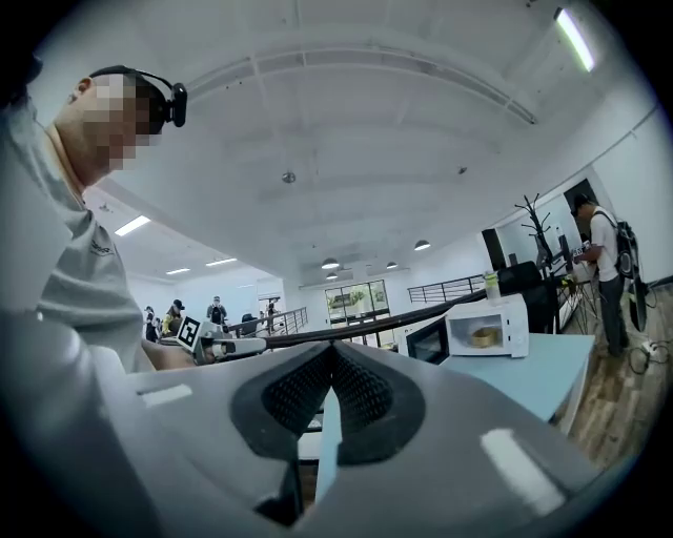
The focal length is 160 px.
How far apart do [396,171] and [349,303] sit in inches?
262.65

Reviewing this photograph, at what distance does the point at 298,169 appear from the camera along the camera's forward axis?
9.176 feet

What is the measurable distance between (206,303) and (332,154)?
729.9 centimetres

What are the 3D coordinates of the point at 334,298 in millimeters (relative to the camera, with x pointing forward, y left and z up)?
(8478, -145, -1784)

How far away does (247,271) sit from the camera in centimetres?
621.1

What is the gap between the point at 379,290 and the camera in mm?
8342

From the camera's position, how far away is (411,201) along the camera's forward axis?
174.80 inches

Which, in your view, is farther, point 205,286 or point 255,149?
point 205,286

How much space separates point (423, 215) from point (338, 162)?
13.896ft

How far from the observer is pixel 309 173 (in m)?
2.958

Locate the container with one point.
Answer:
(485, 337)

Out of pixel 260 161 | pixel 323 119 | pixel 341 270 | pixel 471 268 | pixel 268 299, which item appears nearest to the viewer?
pixel 323 119

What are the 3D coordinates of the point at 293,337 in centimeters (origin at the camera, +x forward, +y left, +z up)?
(102.4, 26.3, -49.5)

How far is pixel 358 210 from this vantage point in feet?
15.090

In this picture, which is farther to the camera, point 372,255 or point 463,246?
point 372,255

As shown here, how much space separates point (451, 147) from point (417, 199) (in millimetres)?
1972

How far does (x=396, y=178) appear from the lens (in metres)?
3.408

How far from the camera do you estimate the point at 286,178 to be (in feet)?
6.667
